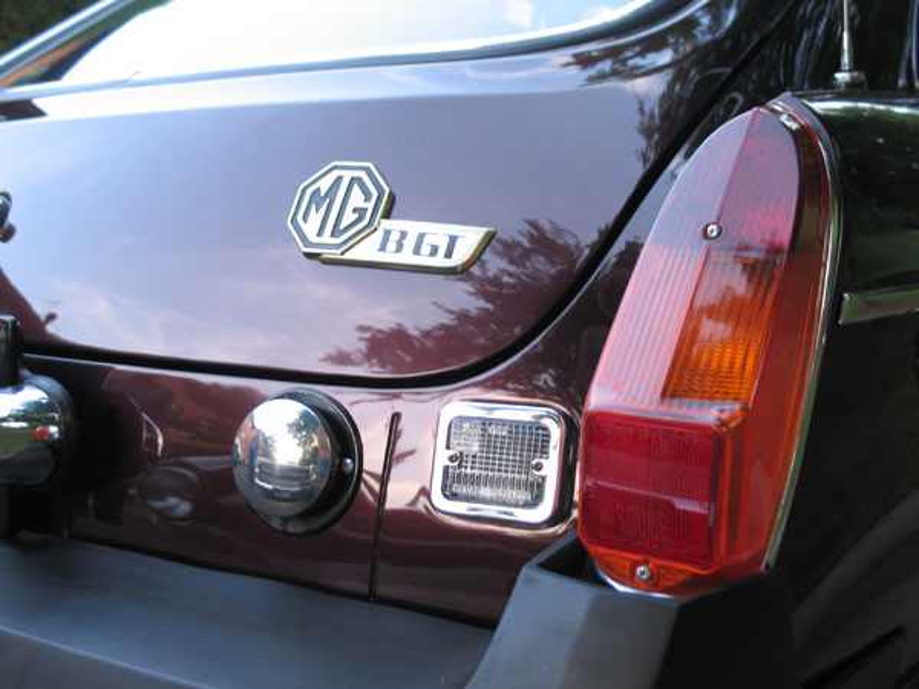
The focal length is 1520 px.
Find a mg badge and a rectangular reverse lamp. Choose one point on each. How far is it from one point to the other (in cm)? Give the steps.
Mg badge: at (368, 228), depth ~ 89.6 cm
Rectangular reverse lamp: at (498, 461), depth ~ 84.3 cm
Gap across the image ~ 15.3 cm
Depth gap = 89.6 - 84.3 = 5.3 cm
Straight-line distance = sqrt(gap across the image**2 + depth gap**2) = sqrt(15.3**2 + 5.3**2) = 16.2 cm
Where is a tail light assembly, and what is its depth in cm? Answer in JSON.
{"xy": [712, 360], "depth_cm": 73.7}
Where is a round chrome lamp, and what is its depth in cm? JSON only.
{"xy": [297, 461], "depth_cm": 86.7}
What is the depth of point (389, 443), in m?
0.88
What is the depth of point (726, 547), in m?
0.73
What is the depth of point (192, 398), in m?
0.93
